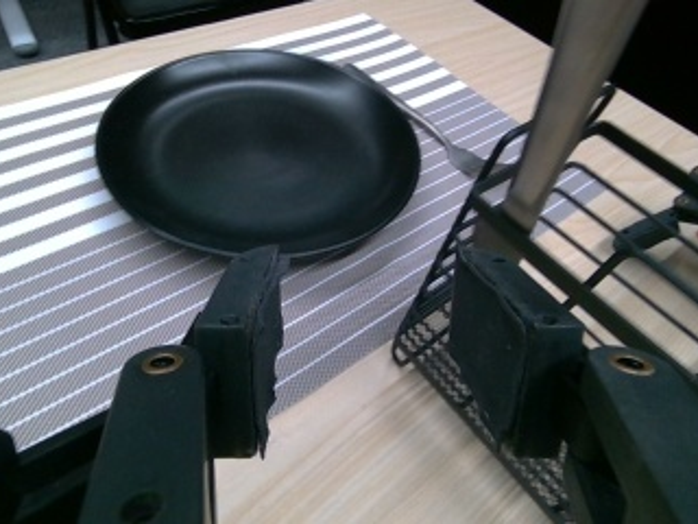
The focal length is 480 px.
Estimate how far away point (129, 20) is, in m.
0.85
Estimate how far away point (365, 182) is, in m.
0.32
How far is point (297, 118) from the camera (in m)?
0.35
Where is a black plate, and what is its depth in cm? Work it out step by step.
Pixel: (256, 151)
Edges: (96, 147), (417, 158)
Size in pixels = sqrt((417 - 96)^2 + (158 - 147)^2) = 321 px
True size: about 20.4 cm
Distance from the camera = focal length * true size / size in pixels = 480 * 20.4 / 321 = 30.5 cm
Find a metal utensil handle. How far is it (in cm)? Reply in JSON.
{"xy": [596, 22], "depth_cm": 8.4}
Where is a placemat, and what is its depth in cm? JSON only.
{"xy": [25, 289], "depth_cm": 25.4}
